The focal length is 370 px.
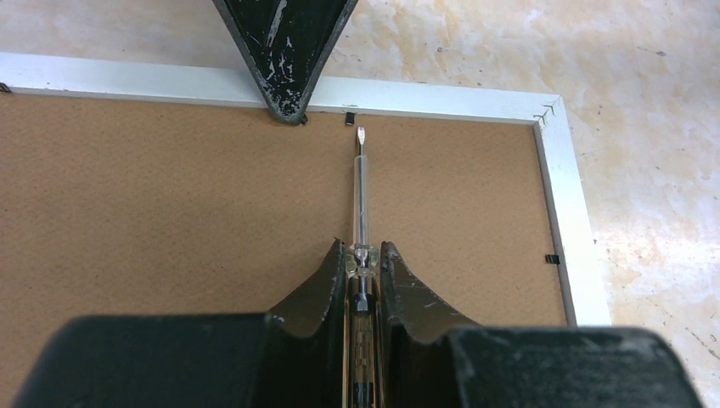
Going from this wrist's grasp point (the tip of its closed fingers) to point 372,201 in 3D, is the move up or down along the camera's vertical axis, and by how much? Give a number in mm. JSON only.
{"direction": "up", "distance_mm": 20}

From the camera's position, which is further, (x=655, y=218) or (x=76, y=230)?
(x=655, y=218)

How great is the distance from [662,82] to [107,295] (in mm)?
344

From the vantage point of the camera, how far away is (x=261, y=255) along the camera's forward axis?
0.16 meters

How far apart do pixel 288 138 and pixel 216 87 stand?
4.1cm

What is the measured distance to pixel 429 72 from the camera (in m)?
0.22

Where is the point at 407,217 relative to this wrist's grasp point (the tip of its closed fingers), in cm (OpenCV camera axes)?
(1.9, -1.3, 2.1)

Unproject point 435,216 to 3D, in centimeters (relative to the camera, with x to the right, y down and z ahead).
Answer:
(3.3, 0.6, 17.3)

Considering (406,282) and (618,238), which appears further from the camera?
(618,238)

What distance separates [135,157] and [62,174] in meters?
0.03

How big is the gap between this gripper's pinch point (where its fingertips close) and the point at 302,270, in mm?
30

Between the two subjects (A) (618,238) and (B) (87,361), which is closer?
(B) (87,361)

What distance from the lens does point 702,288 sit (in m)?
0.20

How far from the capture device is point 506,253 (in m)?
0.17

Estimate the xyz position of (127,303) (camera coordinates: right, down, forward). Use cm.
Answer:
(-9.4, 3.9, 14.3)

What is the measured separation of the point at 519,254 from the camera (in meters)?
0.17

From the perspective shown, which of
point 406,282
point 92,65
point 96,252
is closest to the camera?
point 406,282

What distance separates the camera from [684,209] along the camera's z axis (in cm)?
21.8

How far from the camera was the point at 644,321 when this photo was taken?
7.56 inches

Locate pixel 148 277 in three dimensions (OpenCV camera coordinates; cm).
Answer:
(-8.8, 3.0, 14.6)

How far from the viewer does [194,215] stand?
0.513 ft

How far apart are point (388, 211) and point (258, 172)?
0.202 ft

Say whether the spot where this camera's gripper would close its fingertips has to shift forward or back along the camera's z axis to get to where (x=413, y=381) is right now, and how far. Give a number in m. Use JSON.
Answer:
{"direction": "back", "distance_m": 0.096}

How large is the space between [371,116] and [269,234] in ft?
0.25

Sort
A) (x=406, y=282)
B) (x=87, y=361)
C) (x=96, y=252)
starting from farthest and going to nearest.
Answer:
1. (x=96, y=252)
2. (x=406, y=282)
3. (x=87, y=361)

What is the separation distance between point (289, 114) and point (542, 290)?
0.14 m

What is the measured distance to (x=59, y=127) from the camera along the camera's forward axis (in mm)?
159
